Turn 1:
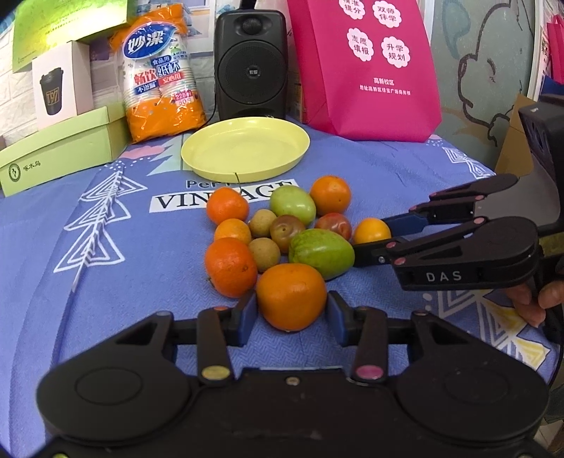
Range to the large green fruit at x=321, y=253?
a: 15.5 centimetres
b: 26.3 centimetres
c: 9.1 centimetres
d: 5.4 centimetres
a
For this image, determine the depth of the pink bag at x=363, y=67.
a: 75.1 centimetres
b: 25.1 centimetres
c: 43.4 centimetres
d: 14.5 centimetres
c
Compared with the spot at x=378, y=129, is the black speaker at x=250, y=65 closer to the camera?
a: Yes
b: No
a
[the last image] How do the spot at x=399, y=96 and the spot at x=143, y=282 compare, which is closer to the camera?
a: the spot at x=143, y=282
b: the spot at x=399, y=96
a
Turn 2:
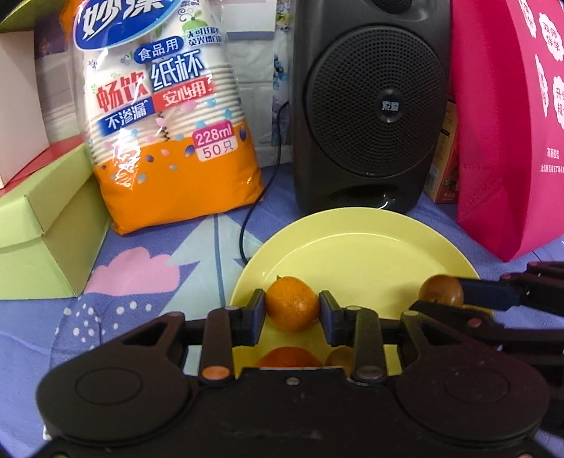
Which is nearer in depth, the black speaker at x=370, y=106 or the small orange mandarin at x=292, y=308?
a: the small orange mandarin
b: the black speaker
a
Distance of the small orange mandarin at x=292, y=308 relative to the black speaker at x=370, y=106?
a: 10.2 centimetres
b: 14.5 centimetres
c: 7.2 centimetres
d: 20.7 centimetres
b
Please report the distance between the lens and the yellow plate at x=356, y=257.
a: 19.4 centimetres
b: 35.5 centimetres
a
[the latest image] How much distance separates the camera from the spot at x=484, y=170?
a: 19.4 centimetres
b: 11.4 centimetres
a
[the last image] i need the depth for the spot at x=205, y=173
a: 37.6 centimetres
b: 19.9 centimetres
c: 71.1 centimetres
b
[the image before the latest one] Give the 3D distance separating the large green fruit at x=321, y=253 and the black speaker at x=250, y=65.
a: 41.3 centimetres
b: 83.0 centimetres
a
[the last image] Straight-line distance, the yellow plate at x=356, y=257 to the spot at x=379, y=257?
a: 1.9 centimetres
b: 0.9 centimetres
a
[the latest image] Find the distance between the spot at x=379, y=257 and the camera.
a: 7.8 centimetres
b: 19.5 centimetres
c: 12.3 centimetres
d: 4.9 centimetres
b
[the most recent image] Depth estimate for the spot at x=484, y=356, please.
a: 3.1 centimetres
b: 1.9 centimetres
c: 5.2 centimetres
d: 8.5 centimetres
c
